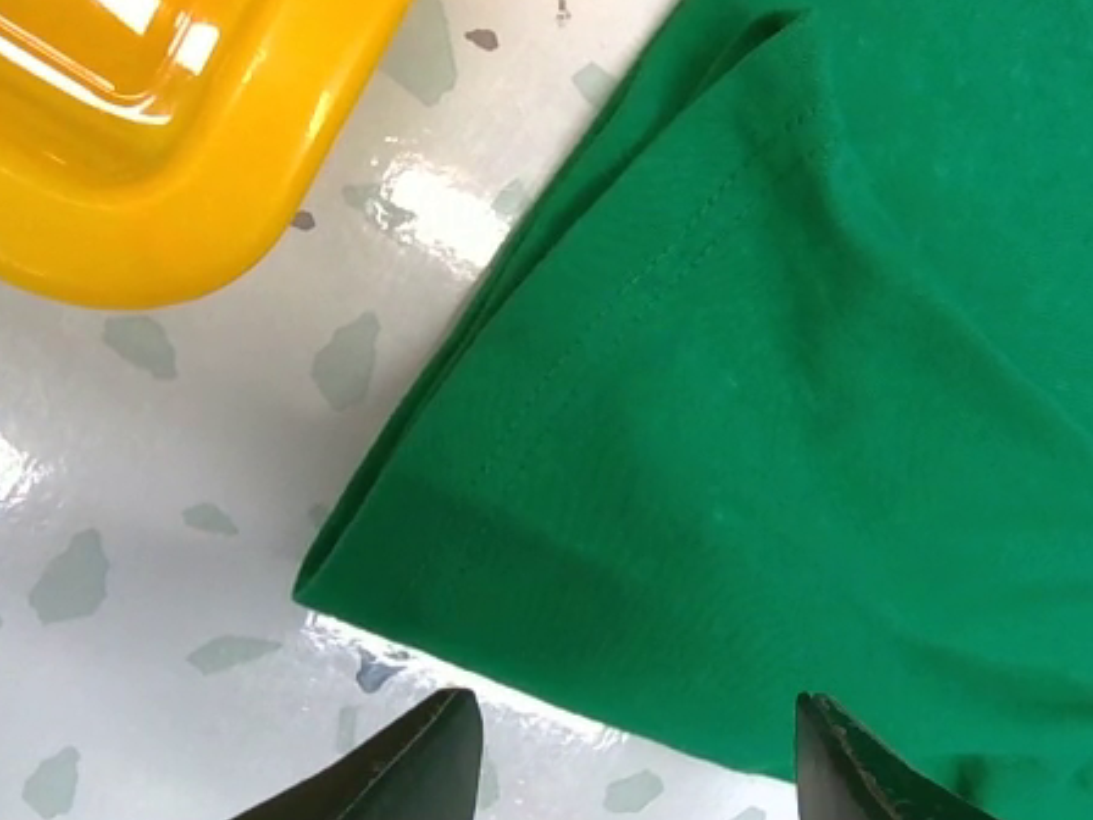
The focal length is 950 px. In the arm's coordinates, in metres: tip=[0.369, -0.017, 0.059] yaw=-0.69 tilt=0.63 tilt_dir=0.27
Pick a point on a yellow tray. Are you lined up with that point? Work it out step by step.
Yellow tray: at (115, 128)
Going straight down, the gripper lands at: (551, 604)
Offset right in the picture ~ -0.062 m
Offset up in the picture ~ 0.083 m
Picture right, in the arm's axes = (cos(yaw), sin(yaw)) = (cos(-0.69), sin(-0.69)) = (0.771, -0.637)
Picture up, in the arm's axes = (-sin(yaw), cos(yaw)) = (0.637, 0.771)
Move = offset right * picture right + offset up * picture up = -0.062 * (0.771, -0.637) + 0.083 * (0.637, 0.771) = (0.005, 0.103) m
New position = tip + move = (0.369, -0.017) + (0.005, 0.103) = (0.374, 0.086) m
Distance to move = sqrt(0.005**2 + 0.103**2) = 0.103 m
Lined up (within 0.02 m)? 0.103 >= 0.02, so no
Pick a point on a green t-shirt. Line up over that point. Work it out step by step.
Green t-shirt: at (955, 362)
Going straight down, the gripper lands at: (551, 604)
Offset right in the picture ~ 0.082 m
Offset up in the picture ~ 0.045 m
Picture right, in the arm's axes = (cos(yaw), sin(yaw)) = (cos(-0.69), sin(-0.69)) = (0.771, -0.637)
Picture up, in the arm's axes = (-sin(yaw), cos(yaw)) = (0.637, 0.771)
Move = offset right * picture right + offset up * picture up = 0.082 * (0.771, -0.637) + 0.045 * (0.637, 0.771) = (0.092, -0.018) m
New position = tip + move = (0.369, -0.017) + (0.092, -0.018) = (0.461, -0.035) m
Distance to move = sqrt(0.092**2 + (-0.018)**2) = 0.094 m
Lined up to begin with (within 0.02 m)? 0.094 >= 0.02, so no
